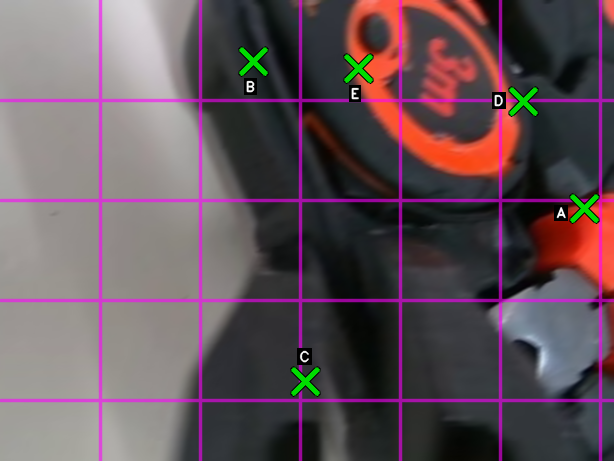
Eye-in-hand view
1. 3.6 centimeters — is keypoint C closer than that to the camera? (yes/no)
No
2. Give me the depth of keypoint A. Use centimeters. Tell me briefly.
That's 13.3 centimeters.
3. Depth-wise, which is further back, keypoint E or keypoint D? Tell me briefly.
Looks like keypoint D.
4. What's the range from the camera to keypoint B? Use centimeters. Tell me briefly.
Somewhere near 10.4 centimeters.
